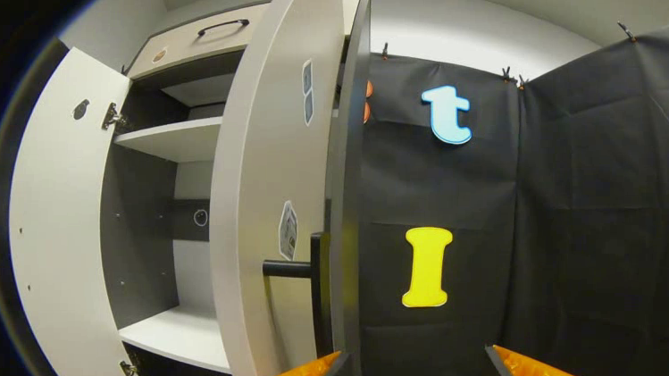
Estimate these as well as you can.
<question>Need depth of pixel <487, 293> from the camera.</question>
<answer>about 875 mm</answer>
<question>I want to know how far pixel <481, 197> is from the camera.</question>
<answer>about 945 mm</answer>
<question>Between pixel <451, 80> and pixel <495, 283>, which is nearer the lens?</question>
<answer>pixel <495, 283></answer>
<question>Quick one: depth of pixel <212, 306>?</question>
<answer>about 673 mm</answer>
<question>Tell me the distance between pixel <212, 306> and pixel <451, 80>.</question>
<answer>about 1251 mm</answer>
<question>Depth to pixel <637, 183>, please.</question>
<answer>about 419 mm</answer>
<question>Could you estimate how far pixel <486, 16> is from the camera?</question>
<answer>about 1647 mm</answer>
